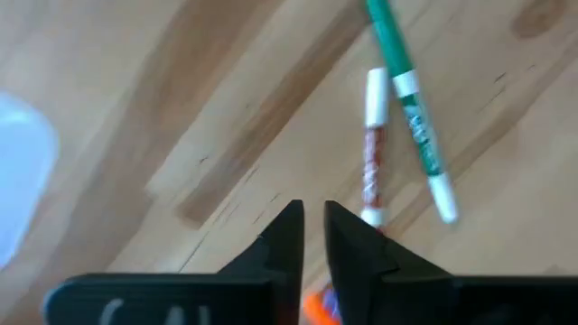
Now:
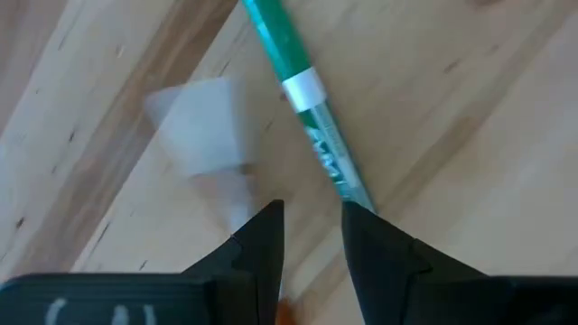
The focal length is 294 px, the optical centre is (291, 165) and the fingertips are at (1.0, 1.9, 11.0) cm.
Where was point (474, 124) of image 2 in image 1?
[513, 119]
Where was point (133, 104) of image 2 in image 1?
[287, 90]
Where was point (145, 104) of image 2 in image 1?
[295, 90]
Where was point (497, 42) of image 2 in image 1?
[534, 62]
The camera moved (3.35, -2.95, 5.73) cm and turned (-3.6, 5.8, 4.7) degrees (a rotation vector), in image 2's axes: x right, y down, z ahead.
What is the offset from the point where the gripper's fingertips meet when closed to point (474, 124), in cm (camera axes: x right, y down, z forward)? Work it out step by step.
Match in image 1: (513, 119)
Lens distortion: small
With the camera's turn undone = (513, 119) rotated by (3.6, -5.8, -4.7) degrees = (467, 88)
Shift in y = 88 − 124 = -36 px
Pixels from centre = 88 − 165 = -77 px
Depth = (focal length × move down − pixels from centre × move ahead) / shift = (294 × (-2.95) − (-77) × 5.73) / (-36) = (-867.3 − (-441.21)) / (-36) = -426.09 / (-36) = 11.8 cm
Right of the camera ≈ 7.5 cm
Down from the camera ≈ -1.7 cm
Offset = (right, down, depth) − fingertips = (7.5, -1.7, 11.8) − (1.0, 1.9, 11.0) = (6.5, -3.6, 0.8) cm
Between the fingers? no
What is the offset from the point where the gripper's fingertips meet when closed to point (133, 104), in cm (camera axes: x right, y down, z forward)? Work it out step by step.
Match in image 1: (287, 90)
Lens distortion: small
With the camera's turn undone = (287, 90) rotated by (3.6, -5.8, -4.7) degrees = (250, 71)
Shift in x = 250 − 133 = 117 px
Pixels from centre = 250 − 291 = -41 px
Depth = (focal length × move right − pixels from centre × move ahead) / shift = (294 × 3.35 − (-41) × 5.73) / 117 = (984.9 − (-234.93)) / 117 = 1219.83 / 117 = 10.4 cm
Right of the camera = (x − centre x) × depth / focal length = (133 − 291) × 10.4 / 294 = -5.6 cm
Down from the camera = (y − centre y) × depth / focal length = (104 − 165) × 10.4 / 294 = -2.2 cm
Offset = (right, down, depth) − fingertips = (-5.6, -2.2, 10.4) − (1.0, 1.9, 11.0) = (-6.6, -4.1, -0.6) cm
Between the fingers? no
